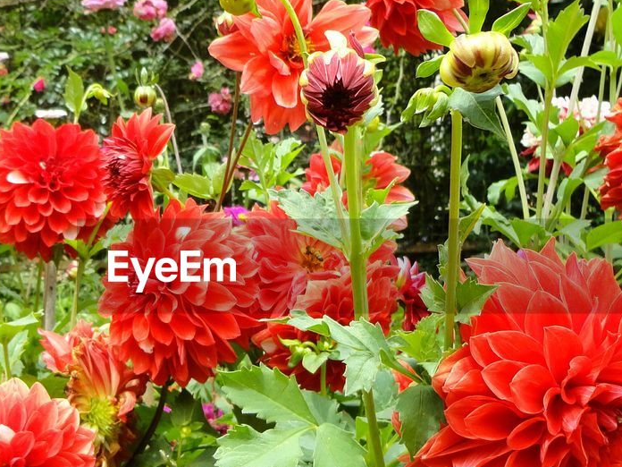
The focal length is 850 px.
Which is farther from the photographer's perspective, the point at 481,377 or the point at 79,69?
the point at 79,69

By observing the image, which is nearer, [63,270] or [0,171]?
[0,171]

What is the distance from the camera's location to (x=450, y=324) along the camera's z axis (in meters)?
0.52

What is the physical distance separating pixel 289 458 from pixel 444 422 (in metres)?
0.11

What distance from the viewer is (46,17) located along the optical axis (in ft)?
14.9

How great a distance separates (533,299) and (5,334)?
48cm

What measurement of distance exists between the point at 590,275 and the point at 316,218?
0.19m

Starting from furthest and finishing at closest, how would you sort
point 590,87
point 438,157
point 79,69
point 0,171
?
point 79,69, point 438,157, point 590,87, point 0,171

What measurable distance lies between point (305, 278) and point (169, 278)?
12 cm

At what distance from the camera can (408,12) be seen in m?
0.73

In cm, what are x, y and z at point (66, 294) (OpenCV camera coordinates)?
(-86, 21, 293)

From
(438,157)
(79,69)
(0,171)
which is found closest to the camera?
(0,171)

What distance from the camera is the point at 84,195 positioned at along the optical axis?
2.55 ft

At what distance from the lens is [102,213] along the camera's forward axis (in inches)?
30.5

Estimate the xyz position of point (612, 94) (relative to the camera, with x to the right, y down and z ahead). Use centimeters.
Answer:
(30, -14, 89)

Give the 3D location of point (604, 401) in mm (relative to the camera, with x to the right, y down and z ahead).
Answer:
(150, 86, 446)

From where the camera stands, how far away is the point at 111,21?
413 centimetres

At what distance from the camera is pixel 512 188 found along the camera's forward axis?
3.54 ft

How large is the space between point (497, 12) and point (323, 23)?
253 centimetres

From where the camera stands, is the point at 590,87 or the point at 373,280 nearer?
the point at 373,280

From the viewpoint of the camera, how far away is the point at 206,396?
957mm

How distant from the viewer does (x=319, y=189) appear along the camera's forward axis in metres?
0.82

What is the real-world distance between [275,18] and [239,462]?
344 mm
